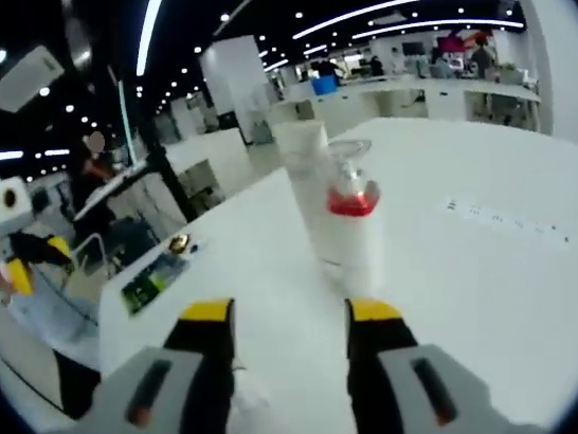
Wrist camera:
Input: Estimate depth: the spot at pixel 390,57. Reply in plain English.
Output: In camera coordinates, the spot at pixel 390,57 has a depth of 168.0 inches.
Input: Estimate depth: the spot at pixel 450,314. Reply in plain English.
Output: In camera coordinates, the spot at pixel 450,314 has a depth of 6.5 inches.
Input: Estimate depth: the spot at pixel 237,15. Reply in plain English.
Output: In camera coordinates, the spot at pixel 237,15 has a depth of 107.8 inches.
Input: Estimate depth: the spot at pixel 300,223. Reply in plain English.
Output: In camera coordinates, the spot at pixel 300,223 has a depth of 15.2 inches.
Input: Estimate depth: the spot at pixel 305,213. Reply in plain English.
Output: In camera coordinates, the spot at pixel 305,213 has a depth of 8.8 inches.
Input: Estimate depth: the spot at pixel 458,139. Reply in plain English.
Output: In camera coordinates, the spot at pixel 458,139 has a depth of 18.3 inches.
Input: What's the length of the vector from the spot at pixel 450,314 to the spot at pixel 390,57? Reply in plain English.
Output: distance from the spot at pixel 450,314 to the spot at pixel 390,57 is roughly 252.9 inches
